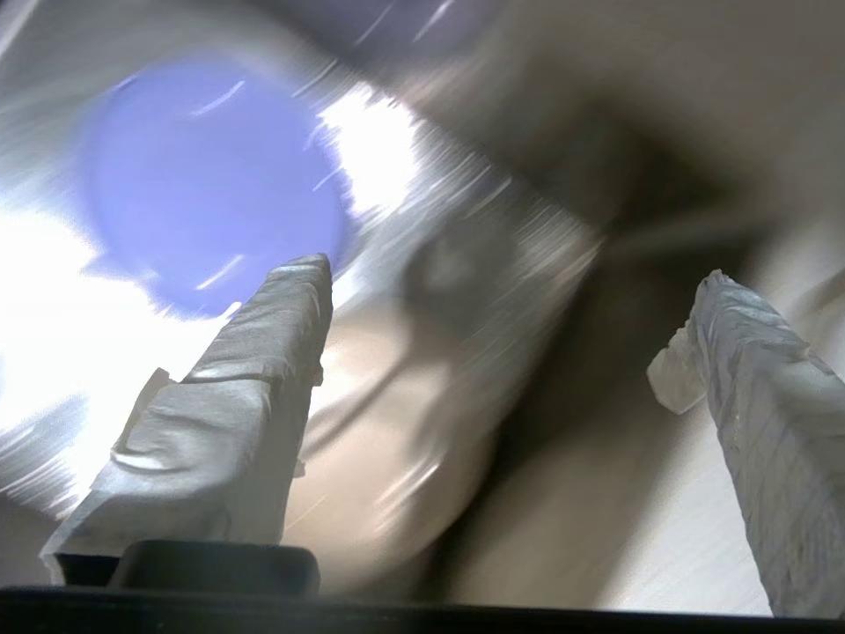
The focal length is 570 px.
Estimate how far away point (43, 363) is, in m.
0.404
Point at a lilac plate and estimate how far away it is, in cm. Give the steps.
Location: (211, 184)
Edge pixels: (94, 235), (319, 126)
Apparent size = √((319 − 94)² + (235 − 126)²) = 250 px
Real size ≈ 17.9 cm
Distance = focal length × real size ÷ apparent size = 570 × 17.9 ÷ 250 = 40.8 cm
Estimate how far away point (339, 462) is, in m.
0.444
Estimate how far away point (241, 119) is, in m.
0.420
